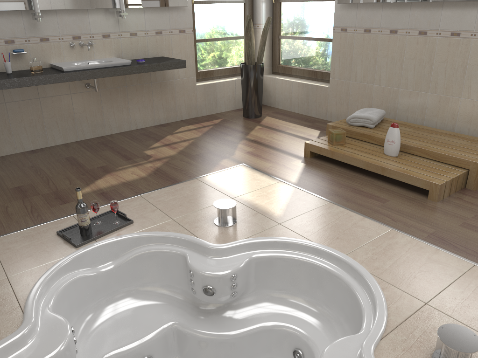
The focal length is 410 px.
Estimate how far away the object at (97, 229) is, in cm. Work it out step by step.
Edge pixels: (64, 239), (125, 214)
Physical size ≈ 42.2 cm
Size in pixels = √((125 - 64)² + (239 - 214)²) = 66 px
Depth = focal length × physical size / size in pixels = 410 × 42.2 / 66 = 262.2 cm
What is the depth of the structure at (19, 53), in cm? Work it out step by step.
Edge pixels: (12, 53), (27, 52)
Physical size ≈ 13.2 cm
Size in pixels = √((27 - 12)² + (53 - 52)²) = 15 px
Depth = focal length × physical size / size in pixels = 410 × 13.2 / 15 = 360.8 cm
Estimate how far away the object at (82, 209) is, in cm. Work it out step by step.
Edge pixels: (77, 187), (86, 236)
Physical size ≈ 30.6 cm
Size in pixels = √((86 - 77)² + (236 - 187)²) = 50 px
Depth = focal length × physical size / size in pixels = 410 × 30.6 / 50 = 250.9 cm
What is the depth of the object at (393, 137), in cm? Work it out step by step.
Edge pixels: (395, 122), (390, 156)
Physical size ≈ 27.6 cm
Size in pixels = √((395 - 390)² + (156 - 122)²) = 34 px
Depth = focal length × physical size / size in pixels = 410 × 27.6 / 34 = 332.8 cm
